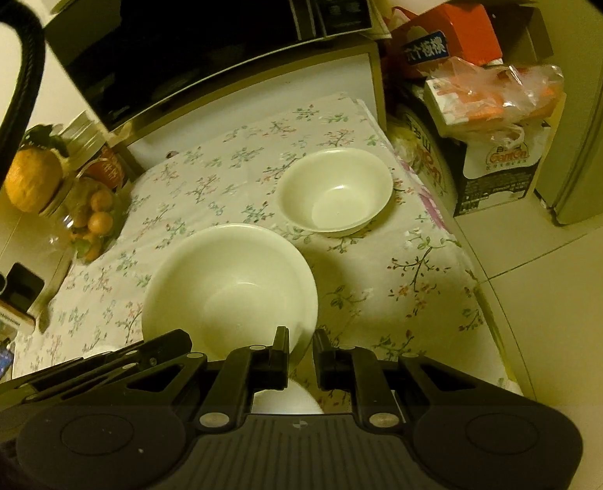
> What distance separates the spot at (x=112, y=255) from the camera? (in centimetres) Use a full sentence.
Looking through the camera, the spot at (x=112, y=255) is about 36.8 cm away.
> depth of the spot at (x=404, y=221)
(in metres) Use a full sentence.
The spot at (x=404, y=221) has a depth from the camera of 0.277 m.
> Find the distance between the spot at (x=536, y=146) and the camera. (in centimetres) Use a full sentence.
Measured from the camera, the spot at (x=536, y=146) is 44.8 cm away.
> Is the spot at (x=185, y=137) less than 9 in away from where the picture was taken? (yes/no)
no
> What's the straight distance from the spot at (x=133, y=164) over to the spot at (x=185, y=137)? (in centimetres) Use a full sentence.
The straight-line distance between the spot at (x=133, y=164) and the spot at (x=185, y=137) is 12.1 cm.
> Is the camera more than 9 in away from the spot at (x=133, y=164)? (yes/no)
yes
